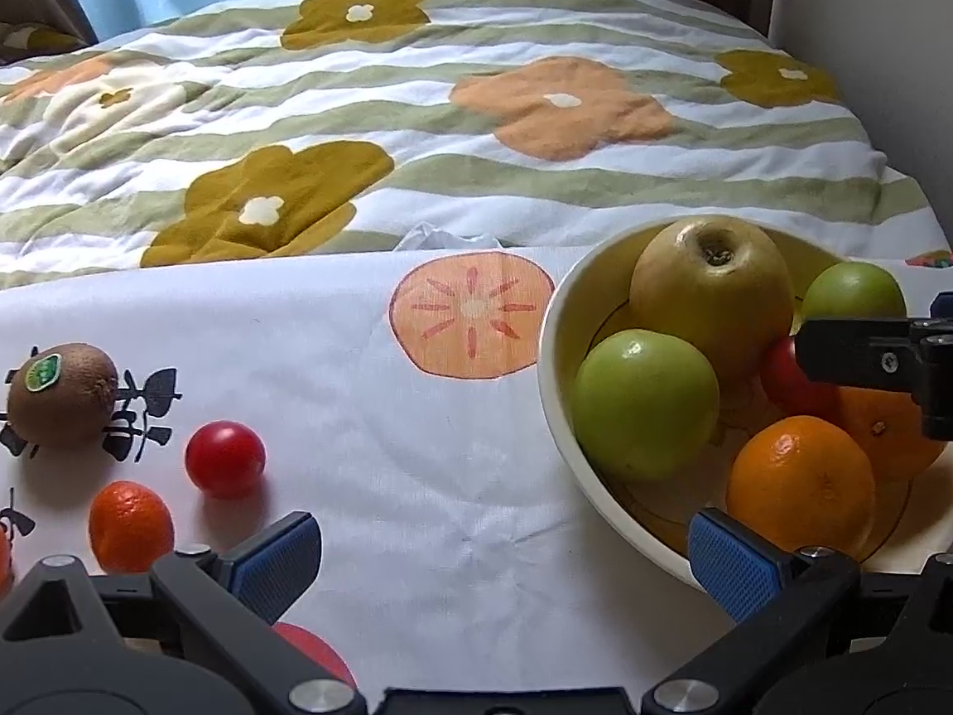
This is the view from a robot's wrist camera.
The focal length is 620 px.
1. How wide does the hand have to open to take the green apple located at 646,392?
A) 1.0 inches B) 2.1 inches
B
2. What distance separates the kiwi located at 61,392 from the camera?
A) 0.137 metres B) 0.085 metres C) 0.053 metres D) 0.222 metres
D
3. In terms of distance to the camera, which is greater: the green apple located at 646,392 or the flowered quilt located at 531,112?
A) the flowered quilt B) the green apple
A
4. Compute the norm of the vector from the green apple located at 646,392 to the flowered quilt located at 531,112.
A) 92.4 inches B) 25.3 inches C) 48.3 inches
B
